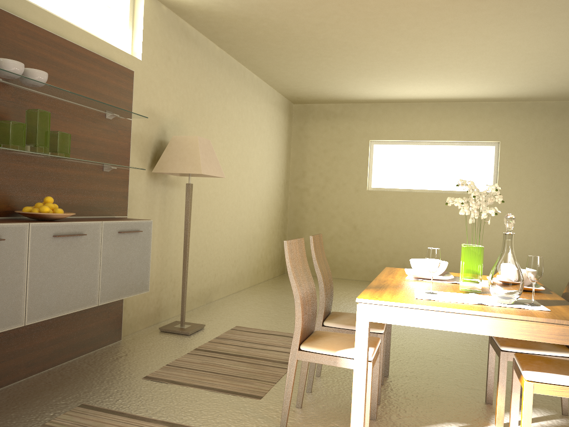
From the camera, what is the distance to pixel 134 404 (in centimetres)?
287

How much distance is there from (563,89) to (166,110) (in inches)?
214

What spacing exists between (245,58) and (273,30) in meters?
1.07

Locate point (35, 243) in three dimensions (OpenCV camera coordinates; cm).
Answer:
(-139, 17, 275)

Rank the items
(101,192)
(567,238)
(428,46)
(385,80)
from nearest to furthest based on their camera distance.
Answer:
(101,192)
(428,46)
(385,80)
(567,238)

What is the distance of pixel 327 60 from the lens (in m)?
6.02

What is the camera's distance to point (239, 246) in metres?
6.63

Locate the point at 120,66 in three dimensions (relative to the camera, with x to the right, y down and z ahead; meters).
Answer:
(-1.31, -1.17, 3.94)

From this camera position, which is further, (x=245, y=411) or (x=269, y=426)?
(x=245, y=411)

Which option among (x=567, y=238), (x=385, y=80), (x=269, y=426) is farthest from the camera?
(x=567, y=238)

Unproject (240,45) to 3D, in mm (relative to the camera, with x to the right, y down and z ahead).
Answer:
(-502, -1910, 5600)

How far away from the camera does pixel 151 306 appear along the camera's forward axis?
4640 millimetres

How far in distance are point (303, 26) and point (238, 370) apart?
10.9 feet

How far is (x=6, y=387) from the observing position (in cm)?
303

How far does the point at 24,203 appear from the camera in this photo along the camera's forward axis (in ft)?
10.1

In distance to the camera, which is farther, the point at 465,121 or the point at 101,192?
the point at 465,121

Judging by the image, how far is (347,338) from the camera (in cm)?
273

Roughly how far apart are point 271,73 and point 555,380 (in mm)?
5373

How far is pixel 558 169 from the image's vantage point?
7.45 meters

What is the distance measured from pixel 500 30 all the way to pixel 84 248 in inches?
166

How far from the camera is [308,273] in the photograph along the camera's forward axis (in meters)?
2.90

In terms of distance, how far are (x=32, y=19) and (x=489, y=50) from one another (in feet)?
14.6
